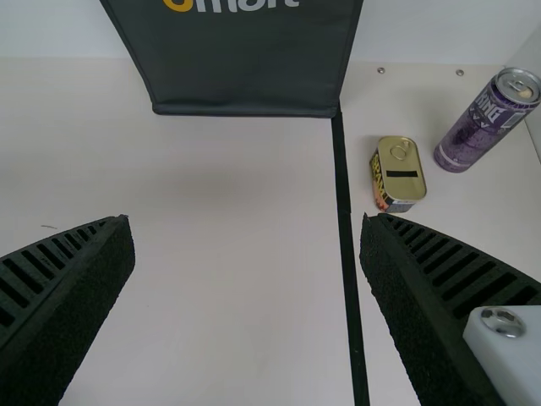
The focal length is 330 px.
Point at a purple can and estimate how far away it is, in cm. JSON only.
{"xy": [488, 123], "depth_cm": 39.9}
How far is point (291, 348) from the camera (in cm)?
39.6
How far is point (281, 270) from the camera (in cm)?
43.5
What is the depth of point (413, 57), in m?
0.584
